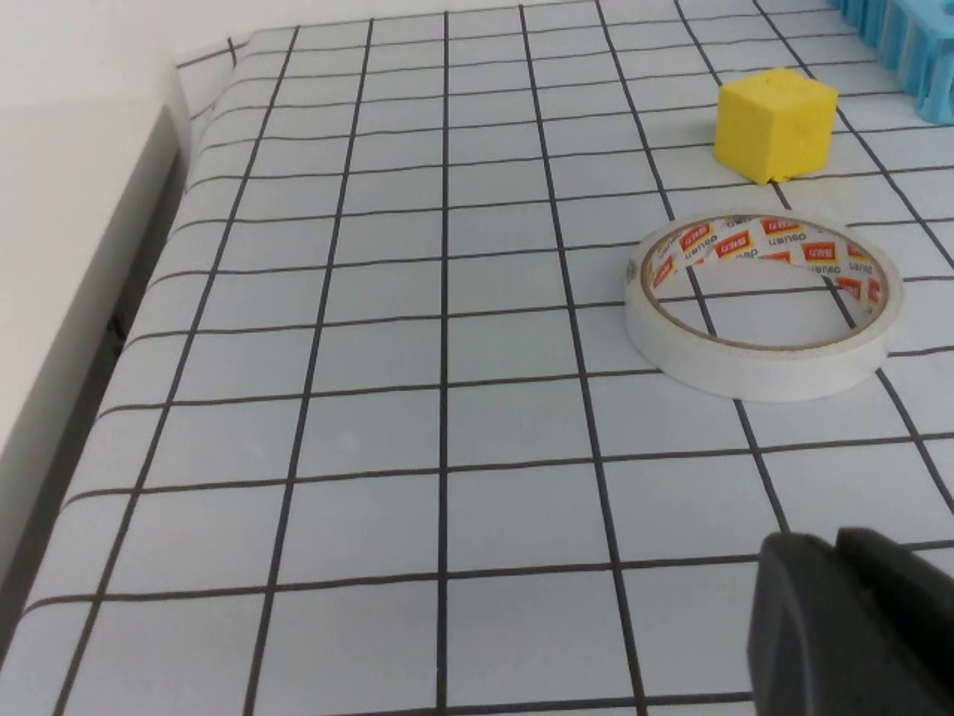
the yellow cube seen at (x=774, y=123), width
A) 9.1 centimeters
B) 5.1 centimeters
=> B) 5.1 centimeters
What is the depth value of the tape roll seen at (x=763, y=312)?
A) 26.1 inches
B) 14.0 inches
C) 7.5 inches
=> B) 14.0 inches
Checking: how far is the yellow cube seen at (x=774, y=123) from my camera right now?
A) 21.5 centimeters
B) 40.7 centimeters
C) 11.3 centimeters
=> B) 40.7 centimeters
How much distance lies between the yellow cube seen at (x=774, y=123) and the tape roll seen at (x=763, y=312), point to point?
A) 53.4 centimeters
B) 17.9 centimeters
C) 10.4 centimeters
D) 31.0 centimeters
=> C) 10.4 centimeters
